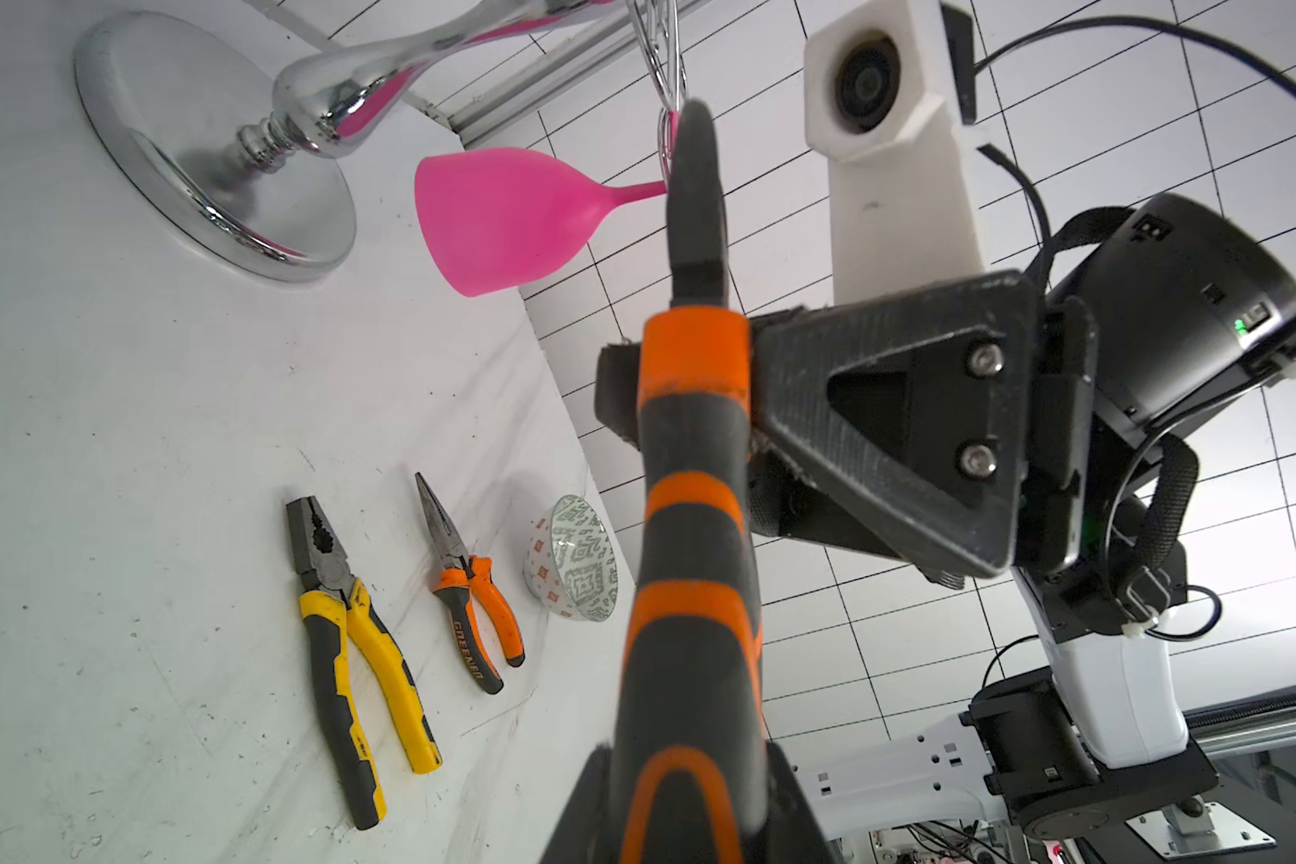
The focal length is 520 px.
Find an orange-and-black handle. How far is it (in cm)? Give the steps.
Location: (452, 591)
Edges: (445, 570), (497, 692)
Size in the image = √((497 − 445)² + (692 − 570)²) = 133 px
Physical size ≈ 9.9 cm
Distance from the camera = focal length × physical size ÷ size in the image = 520 × 9.9 ÷ 133 = 38.7 cm
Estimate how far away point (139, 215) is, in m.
0.282
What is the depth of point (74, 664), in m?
0.209
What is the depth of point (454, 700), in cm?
38.4
